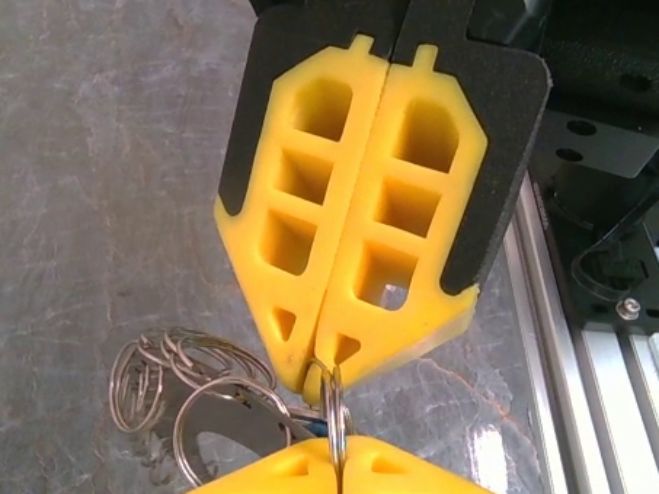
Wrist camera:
Give the depth of pixel (346, 308) relative to the camera. Use millimetres. 100 mm
Let me check the distance from pixel (346, 308) to pixel (172, 80). Use millimetres. 407 mm
Can you tell how far pixel (172, 80) is from the camera? Use millimetres. 458 mm
